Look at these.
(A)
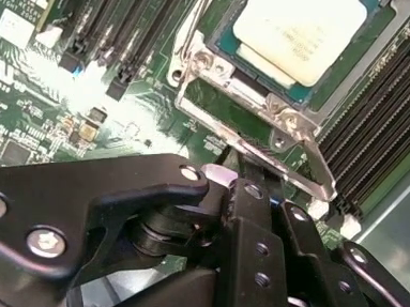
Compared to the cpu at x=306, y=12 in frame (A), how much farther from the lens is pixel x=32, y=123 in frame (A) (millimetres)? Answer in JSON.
{"value_mm": 27}
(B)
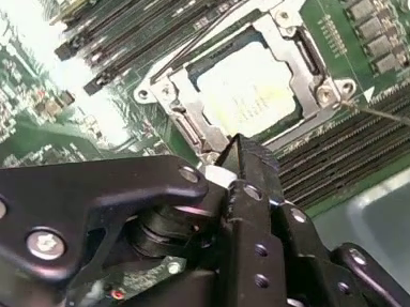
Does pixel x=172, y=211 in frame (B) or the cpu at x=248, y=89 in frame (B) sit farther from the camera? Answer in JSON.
{"value": "cpu at x=248, y=89 in frame (B)"}
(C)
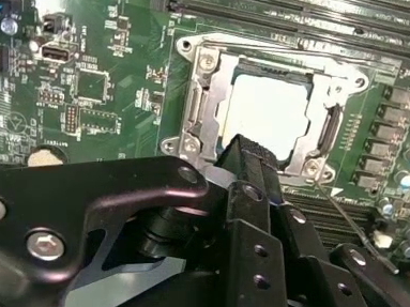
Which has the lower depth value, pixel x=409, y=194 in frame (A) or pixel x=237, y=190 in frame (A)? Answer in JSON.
{"value": "pixel x=237, y=190 in frame (A)"}
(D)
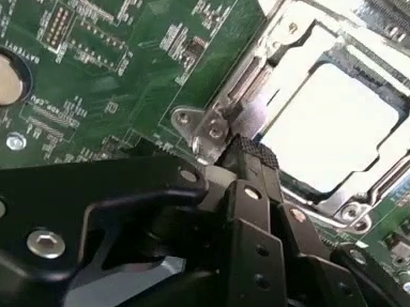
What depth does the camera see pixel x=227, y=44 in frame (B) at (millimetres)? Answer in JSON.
{"value_mm": 220}
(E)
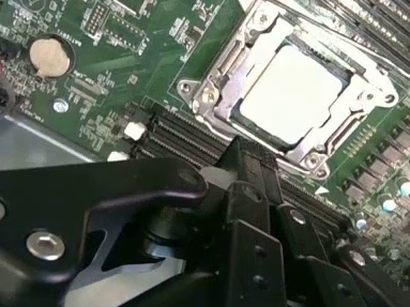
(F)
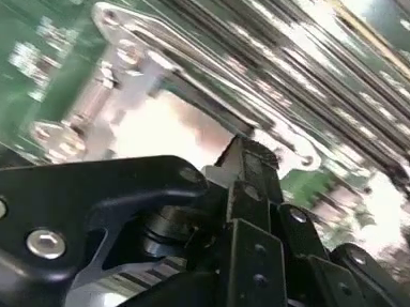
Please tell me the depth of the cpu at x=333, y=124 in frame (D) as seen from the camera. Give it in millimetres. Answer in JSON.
{"value_mm": 160}
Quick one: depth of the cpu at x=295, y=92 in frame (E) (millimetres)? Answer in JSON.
{"value_mm": 223}
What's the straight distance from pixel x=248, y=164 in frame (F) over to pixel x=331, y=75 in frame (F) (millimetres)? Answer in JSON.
{"value_mm": 46}
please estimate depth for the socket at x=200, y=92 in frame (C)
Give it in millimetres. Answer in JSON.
{"value_mm": 228}
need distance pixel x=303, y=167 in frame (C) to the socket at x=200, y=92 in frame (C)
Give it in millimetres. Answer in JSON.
{"value_mm": 73}
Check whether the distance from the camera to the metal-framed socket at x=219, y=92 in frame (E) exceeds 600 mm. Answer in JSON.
{"value": false}
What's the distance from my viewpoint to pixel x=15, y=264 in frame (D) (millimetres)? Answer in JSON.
{"value_mm": 67}
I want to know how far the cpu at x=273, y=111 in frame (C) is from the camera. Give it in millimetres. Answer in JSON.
{"value_mm": 229}
